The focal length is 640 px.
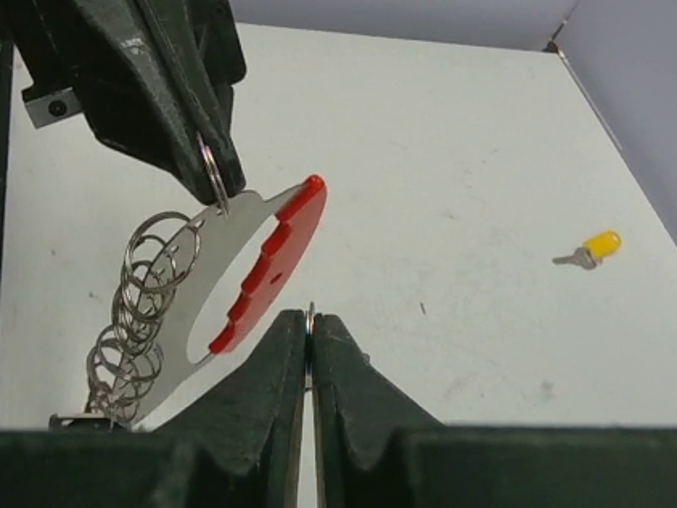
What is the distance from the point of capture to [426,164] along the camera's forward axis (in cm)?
69.0

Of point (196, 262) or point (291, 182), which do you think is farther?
point (291, 182)

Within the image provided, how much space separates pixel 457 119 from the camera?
29.61 inches

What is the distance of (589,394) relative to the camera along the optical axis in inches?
22.71

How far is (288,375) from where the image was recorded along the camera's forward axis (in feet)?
0.347

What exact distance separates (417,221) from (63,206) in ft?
1.082

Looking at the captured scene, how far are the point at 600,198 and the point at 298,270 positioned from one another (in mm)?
398

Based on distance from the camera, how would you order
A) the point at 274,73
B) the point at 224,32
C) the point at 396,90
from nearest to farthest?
the point at 224,32 → the point at 274,73 → the point at 396,90

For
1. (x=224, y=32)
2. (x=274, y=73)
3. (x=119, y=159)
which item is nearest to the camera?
(x=224, y=32)

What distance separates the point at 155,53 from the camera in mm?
167

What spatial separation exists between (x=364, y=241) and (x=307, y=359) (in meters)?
0.472

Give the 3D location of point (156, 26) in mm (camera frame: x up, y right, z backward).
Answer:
(61, -49, -168)

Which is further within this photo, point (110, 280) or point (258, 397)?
point (110, 280)

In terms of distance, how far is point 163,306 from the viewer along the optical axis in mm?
165

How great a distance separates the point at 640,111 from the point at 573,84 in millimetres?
114

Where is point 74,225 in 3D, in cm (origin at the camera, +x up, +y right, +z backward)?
(2.3, -21.8, -51.7)

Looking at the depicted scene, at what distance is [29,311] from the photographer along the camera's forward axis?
463 millimetres

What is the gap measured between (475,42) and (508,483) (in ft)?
3.134

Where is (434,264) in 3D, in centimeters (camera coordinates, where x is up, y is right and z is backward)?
(-1.0, 9.2, -61.1)

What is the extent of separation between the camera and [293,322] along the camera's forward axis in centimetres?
13.8

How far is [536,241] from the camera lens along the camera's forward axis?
0.672m

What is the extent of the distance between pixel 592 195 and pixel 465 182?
168 millimetres

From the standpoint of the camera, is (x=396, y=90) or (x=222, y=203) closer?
(x=222, y=203)
